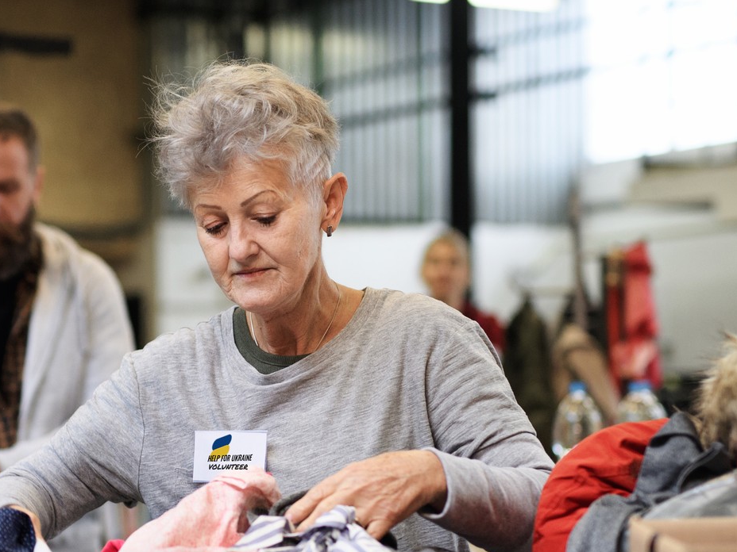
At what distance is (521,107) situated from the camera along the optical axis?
46.2 feet

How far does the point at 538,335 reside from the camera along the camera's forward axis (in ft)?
22.4

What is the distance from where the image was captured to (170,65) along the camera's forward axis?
1266cm

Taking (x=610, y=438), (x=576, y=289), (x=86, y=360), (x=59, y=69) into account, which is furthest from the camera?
(x=59, y=69)

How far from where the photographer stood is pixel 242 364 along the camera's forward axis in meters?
1.65

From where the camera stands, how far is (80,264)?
10.2 ft

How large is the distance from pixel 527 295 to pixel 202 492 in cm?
587

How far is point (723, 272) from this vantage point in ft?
41.7

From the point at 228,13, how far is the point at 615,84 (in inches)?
156

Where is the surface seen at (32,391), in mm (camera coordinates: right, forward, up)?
(-740, 2889, -254)

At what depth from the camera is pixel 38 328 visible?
295cm

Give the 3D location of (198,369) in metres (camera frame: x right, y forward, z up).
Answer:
(-0.21, 1.68, -0.12)

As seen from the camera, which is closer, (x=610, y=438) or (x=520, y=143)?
(x=610, y=438)

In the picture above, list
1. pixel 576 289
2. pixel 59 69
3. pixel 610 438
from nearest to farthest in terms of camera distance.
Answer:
pixel 610 438, pixel 576 289, pixel 59 69

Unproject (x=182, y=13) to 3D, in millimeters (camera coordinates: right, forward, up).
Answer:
(-1779, 12798, 2496)

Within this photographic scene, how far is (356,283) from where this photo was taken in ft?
40.6

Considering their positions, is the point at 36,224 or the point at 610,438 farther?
the point at 36,224

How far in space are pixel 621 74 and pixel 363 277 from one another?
11.0 ft

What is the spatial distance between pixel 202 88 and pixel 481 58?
12.7 meters

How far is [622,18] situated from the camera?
44.6 ft

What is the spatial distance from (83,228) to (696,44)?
224 inches

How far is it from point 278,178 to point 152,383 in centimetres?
33
